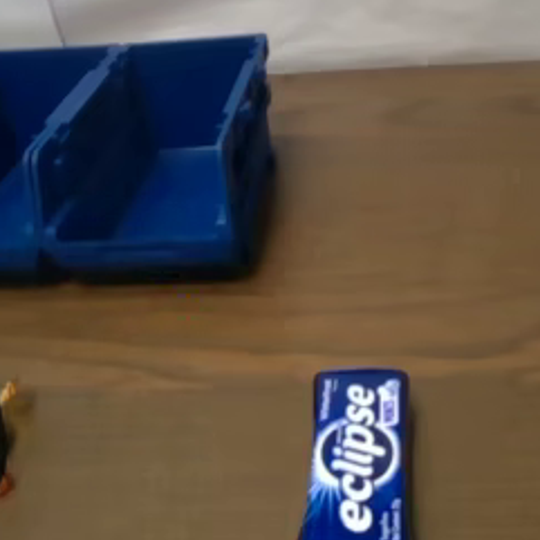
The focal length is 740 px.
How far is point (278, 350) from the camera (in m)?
0.346
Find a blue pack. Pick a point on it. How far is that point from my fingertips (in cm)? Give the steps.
Where the fingertips would meet: at (354, 391), depth ~ 9.9 cm
Blue pack: at (359, 494), depth ~ 24.3 cm
Forward = object depth - fingertip depth = 24.3 - 9.9 = 14.4 cm
Right of the fingertips ~ 0.2 cm
Down from the fingertips ~ 7.8 cm
Total distance = sqrt(forward**2 + right**2 + down**2) = sqrt(14.4**2 + 0.2**2 + 7.8**2) = 16.4 cm
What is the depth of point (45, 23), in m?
0.603
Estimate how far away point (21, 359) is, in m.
0.353
